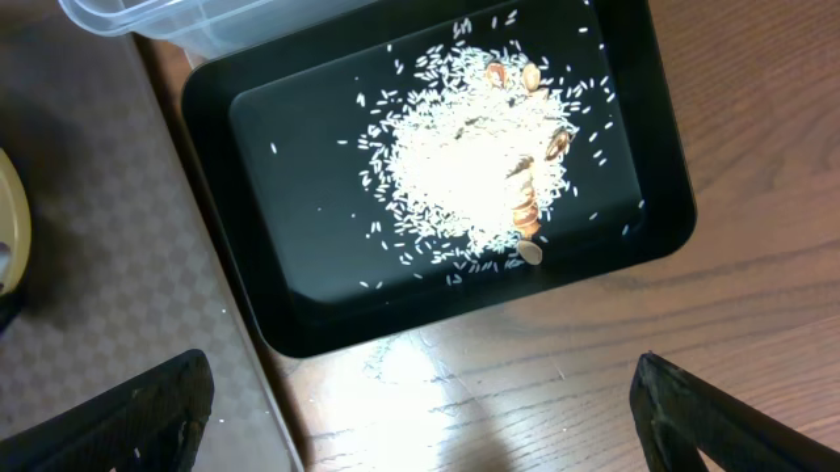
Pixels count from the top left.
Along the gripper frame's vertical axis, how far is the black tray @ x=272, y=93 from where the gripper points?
0.039 meters up.
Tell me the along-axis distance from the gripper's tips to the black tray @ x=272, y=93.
0.225 meters.
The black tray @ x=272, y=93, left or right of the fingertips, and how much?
0.098 meters to the left.
